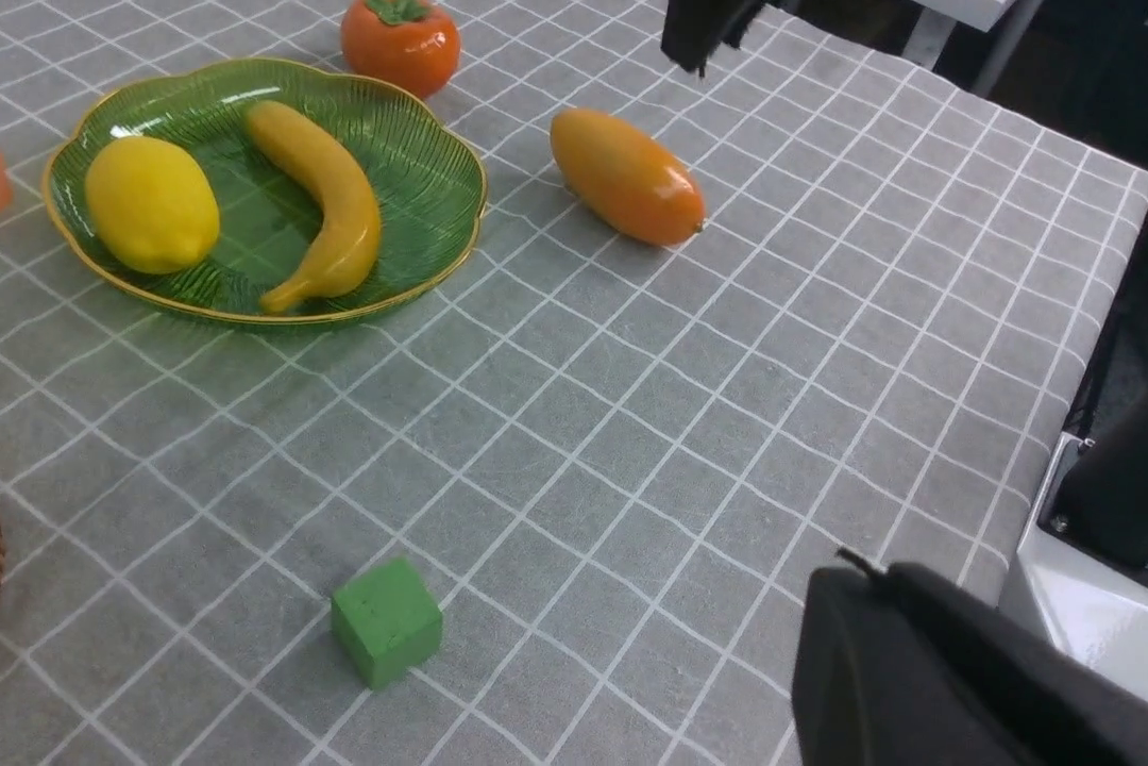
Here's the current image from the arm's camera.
> Is it accurate to tell a viewer of this photo that the persimmon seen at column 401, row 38 sits on the right side of the lemon?
yes
> To place a cup beside the persimmon on the side away from the lemon, should it go left or right of the persimmon in the image?
right
> Treating the picture as a map oriented with south at the top, which is further south: the lemon or the persimmon?
the persimmon
> If an object sitting exactly at the photo's centre swapped places with the banana, which way would that object move, left or right?
left
